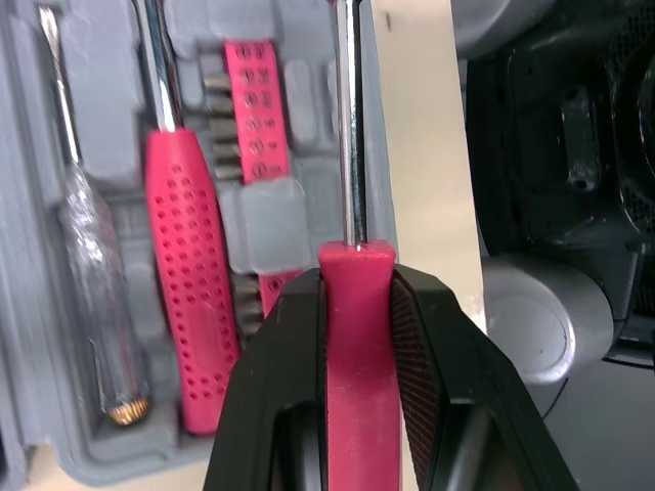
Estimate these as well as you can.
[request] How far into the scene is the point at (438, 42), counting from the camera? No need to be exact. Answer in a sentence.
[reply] Seen from the camera, the point at (438, 42) lies at a depth of 158 millimetres.
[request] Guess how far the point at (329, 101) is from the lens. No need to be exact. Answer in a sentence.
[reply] The picture puts the point at (329, 101) at a depth of 135 millimetres.
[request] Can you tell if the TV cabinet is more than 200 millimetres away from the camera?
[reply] I don't see any TV cabinet in this image.
